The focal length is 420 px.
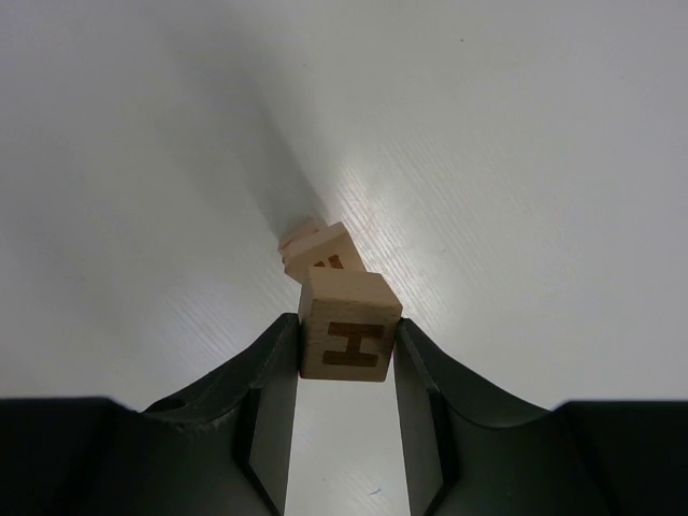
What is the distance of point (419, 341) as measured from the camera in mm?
112

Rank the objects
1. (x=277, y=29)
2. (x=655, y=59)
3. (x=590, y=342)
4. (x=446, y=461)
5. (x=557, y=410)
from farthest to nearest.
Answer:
(x=590, y=342), (x=655, y=59), (x=277, y=29), (x=446, y=461), (x=557, y=410)

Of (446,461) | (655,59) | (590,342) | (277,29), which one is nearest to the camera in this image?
(446,461)

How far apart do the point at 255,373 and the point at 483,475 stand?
52 mm

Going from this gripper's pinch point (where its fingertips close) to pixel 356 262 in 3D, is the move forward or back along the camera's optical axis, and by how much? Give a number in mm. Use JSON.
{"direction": "forward", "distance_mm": 49}

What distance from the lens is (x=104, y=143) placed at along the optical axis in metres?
0.277

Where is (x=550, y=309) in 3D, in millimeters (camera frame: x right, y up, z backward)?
(167, -38, -353)

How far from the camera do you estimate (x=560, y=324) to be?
1.173 ft

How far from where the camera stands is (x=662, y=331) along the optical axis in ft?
1.224

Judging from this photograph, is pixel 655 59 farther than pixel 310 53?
Yes

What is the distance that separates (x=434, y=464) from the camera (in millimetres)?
71

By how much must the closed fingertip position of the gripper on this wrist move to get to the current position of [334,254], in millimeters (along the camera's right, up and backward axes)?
(-5, 26, -47)

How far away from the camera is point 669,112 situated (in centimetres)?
32.1

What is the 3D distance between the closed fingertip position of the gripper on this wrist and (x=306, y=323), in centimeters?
1.9

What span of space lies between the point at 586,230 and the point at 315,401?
0.852ft

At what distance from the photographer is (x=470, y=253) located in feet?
1.083

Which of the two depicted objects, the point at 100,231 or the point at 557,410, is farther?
the point at 100,231

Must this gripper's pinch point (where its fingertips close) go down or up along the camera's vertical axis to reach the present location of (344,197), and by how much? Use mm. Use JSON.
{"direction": "up", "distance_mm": 69}

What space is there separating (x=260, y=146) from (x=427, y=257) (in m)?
0.147

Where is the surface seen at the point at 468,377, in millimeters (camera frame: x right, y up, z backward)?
(24, -24, -89)

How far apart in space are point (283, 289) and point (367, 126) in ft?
0.438

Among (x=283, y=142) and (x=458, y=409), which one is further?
(x=283, y=142)

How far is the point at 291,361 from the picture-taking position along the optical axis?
0.403 ft

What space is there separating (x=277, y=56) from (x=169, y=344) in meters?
0.221

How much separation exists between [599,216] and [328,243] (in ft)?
0.834

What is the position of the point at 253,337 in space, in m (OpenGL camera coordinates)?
(-0.076, -0.057, -0.326)

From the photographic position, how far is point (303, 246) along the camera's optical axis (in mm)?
207
